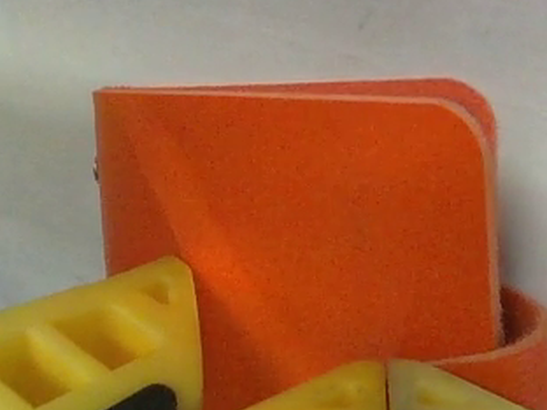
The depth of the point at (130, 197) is 12 cm.
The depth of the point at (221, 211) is 11 cm.
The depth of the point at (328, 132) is 9 cm.
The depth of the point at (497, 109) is 9 cm.
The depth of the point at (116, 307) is 10 cm.
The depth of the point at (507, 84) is 9 cm.
